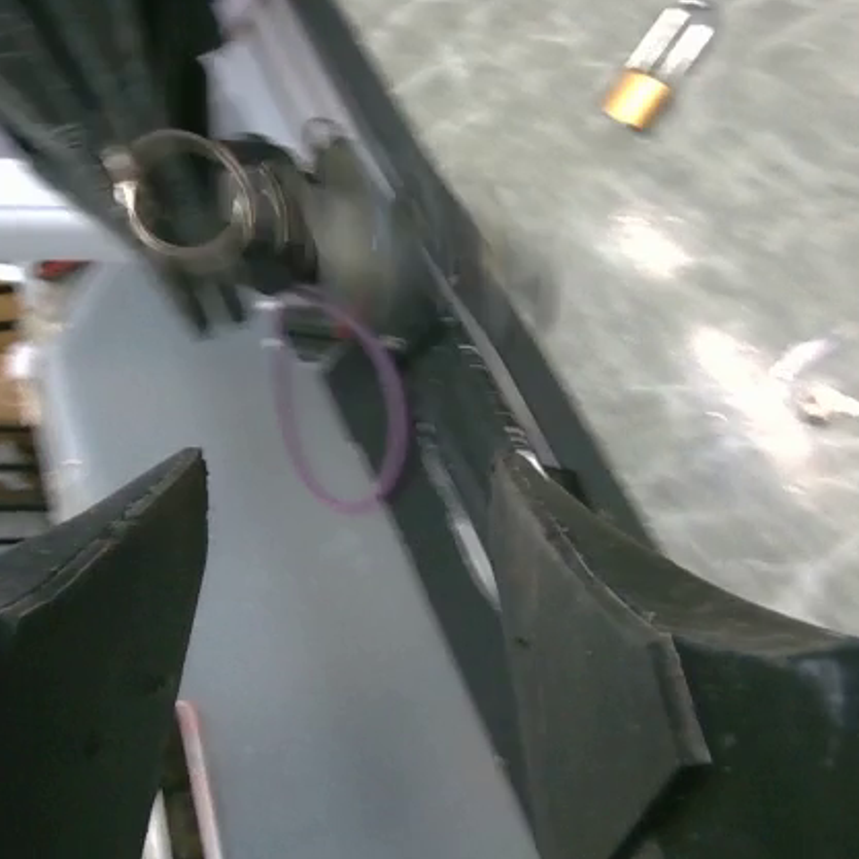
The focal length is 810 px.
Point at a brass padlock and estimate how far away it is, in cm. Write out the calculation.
Pixel: (680, 31)
Edges: (618, 122), (703, 1)
Size in pixels = √((703 - 618)² + (122 - 1)²) = 148 px
Real size ≈ 7.7 cm
Distance = focal length × real size / size in pixels = 810 × 7.7 / 148 = 42.1 cm
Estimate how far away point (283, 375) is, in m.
0.66
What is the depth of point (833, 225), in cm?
37.9
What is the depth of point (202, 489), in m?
0.14
